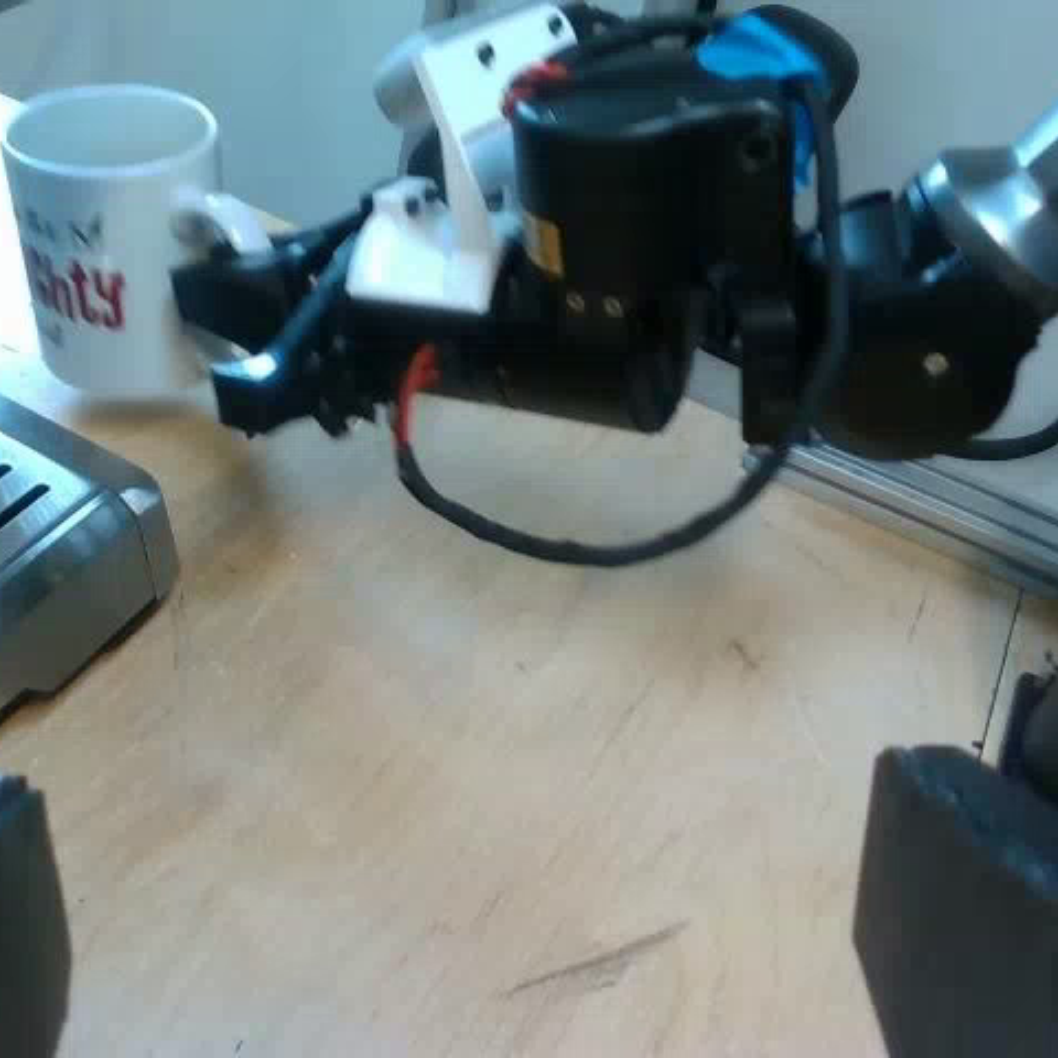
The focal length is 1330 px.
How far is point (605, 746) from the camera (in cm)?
48.2
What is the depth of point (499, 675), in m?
0.497
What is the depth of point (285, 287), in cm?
45.3
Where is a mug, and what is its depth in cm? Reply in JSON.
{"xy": [106, 186], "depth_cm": 47.3}
